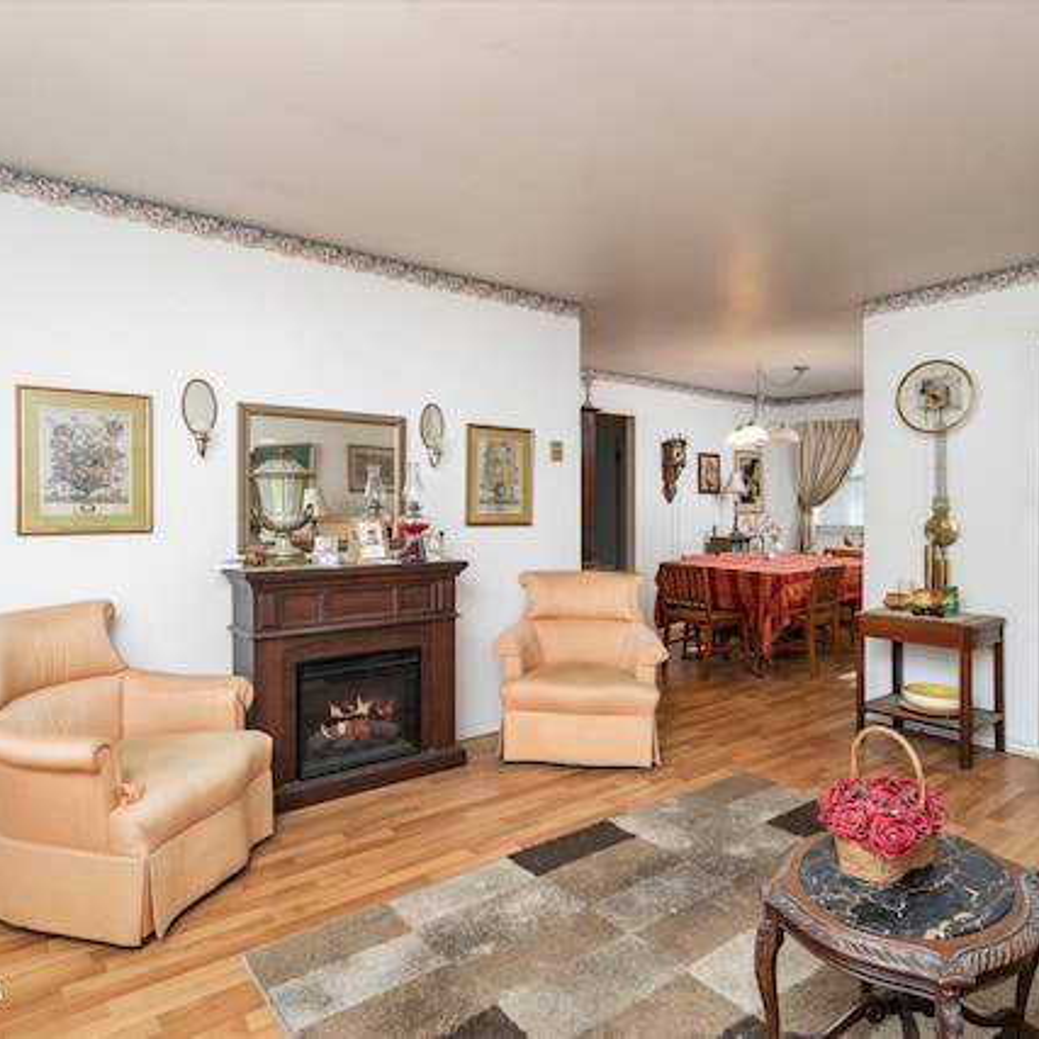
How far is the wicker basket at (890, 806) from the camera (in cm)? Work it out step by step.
Endpoints: (883, 725), (883, 888)
True span ≈ 35.3 cm
Apparent span = 888 − 725 = 163 px
Focal length ≈ 750 px
Distance from the camera = focal length × true span / apparent span = 750 × 35.3 / 163 = 162.4 cm
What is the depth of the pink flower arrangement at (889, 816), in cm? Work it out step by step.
Endpoints: (818, 815), (945, 815)
True span ≈ 27.5 cm
Apparent span = 945 − 818 = 127 px
Distance from the camera = focal length × true span / apparent span = 750 × 27.5 / 127 = 162.4 cm
